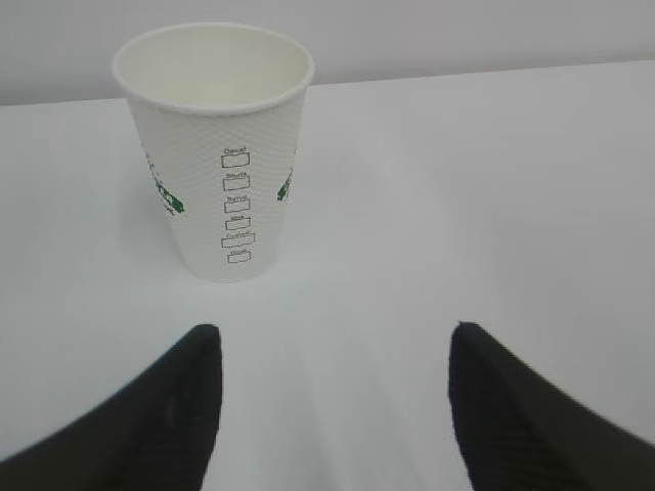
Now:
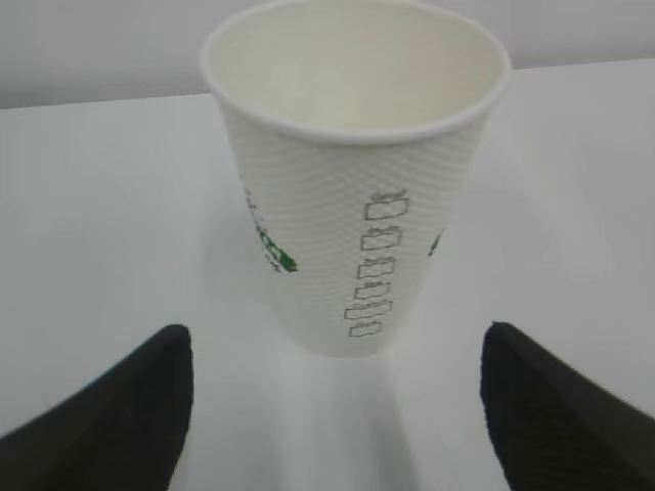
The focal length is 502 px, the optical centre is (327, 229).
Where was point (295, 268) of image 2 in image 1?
[183, 208]
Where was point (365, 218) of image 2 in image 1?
[222, 166]
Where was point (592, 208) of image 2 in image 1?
[417, 181]
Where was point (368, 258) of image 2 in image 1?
[230, 196]
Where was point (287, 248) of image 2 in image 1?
[175, 193]
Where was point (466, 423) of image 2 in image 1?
[309, 317]
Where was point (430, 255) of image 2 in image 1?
[280, 198]
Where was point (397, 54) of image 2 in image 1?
[253, 65]
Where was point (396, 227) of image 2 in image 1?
[245, 173]
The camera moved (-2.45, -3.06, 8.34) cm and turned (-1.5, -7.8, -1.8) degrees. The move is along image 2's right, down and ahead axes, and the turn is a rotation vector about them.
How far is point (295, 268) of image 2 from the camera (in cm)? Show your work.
Same point in image 1: (183, 208)
Lens distortion: small
Without the rotation = (183, 208) rotated by (1.5, 7.8, 1.8) degrees = (255, 192)
Parallax in y = 192 - 268 = -76 px
Pixels from centre = 192 - 229 = -37 px
Depth = (focal length × move down - pixels from centre × move ahead) / parallax = (502 × (-3.06) - (-37) × 8.34) / (-76) = (-1536.12 - (-308.58)) / (-76) = -1227.54 / (-76) = 16.2 cm
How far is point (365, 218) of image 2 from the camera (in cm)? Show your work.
Same point in image 1: (222, 166)
Lens distortion: small
Without the rotation = (222, 166) rotated by (1.5, 7.8, 1.8) degrees = (294, 152)
Parallax in x = 294 - 365 = -71 px
Pixels from centre = 294 - 327 = -33 px
Depth = (focal length × move right - pixels from centre × move ahead) / parallax = (502 × (-2.45) - (-33) × 8.34) / (-71) = (-1229.9 - (-275.22)) / (-71) = -954.68 / (-71) = 13.4 cm
